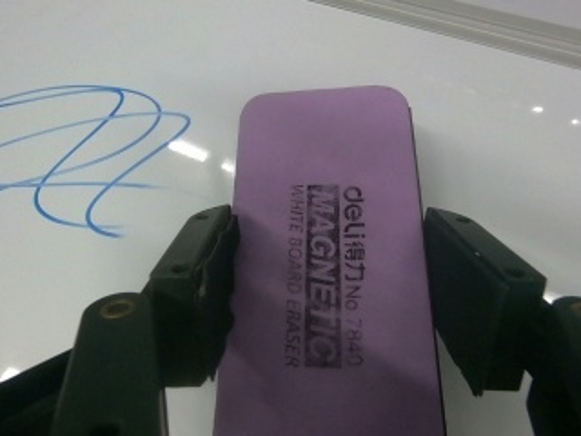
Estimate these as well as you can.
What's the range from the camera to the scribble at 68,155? about 6.1 inches
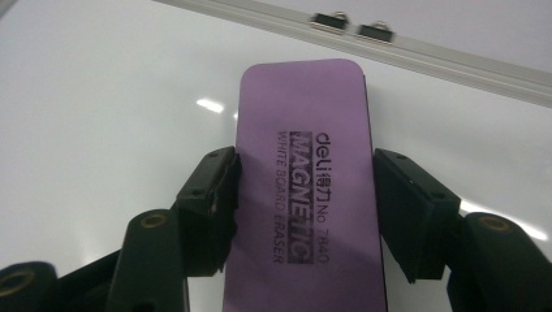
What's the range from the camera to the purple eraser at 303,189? about 3.4 inches
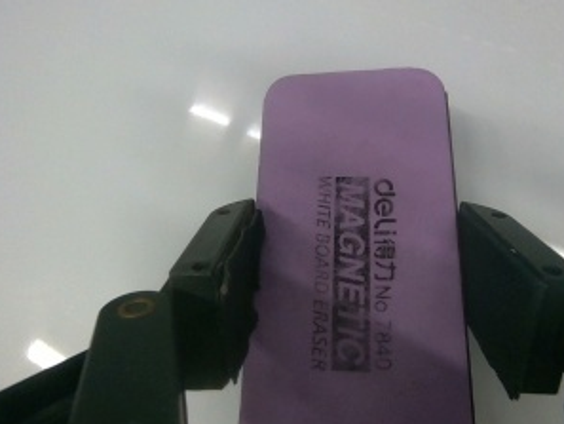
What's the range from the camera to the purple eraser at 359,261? about 3.4 inches
